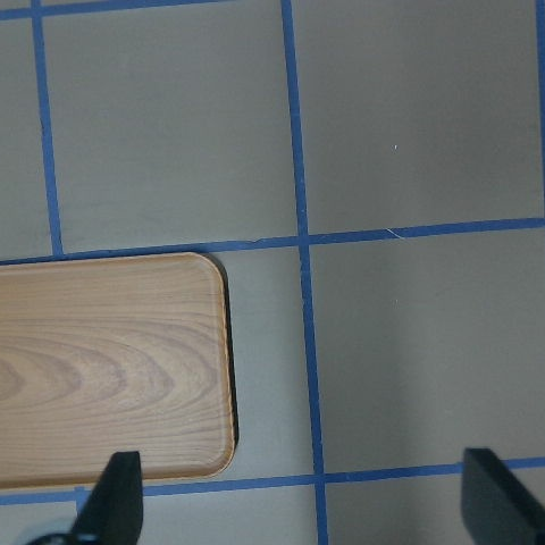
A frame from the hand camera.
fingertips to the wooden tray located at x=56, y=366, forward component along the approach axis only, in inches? Approx. 14.1 in
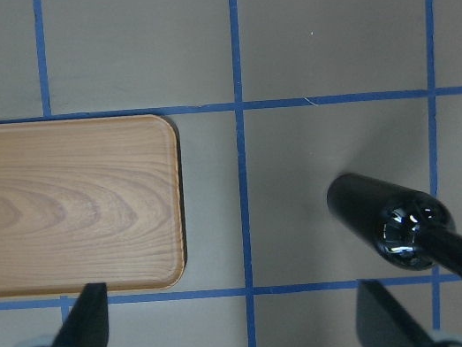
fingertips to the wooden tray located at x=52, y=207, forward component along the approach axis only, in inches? Approx. 14.3 in
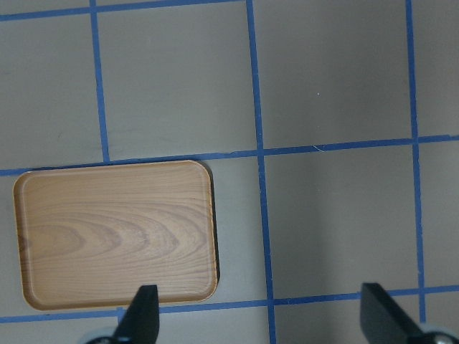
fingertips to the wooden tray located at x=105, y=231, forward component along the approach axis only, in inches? Approx. 14.2 in
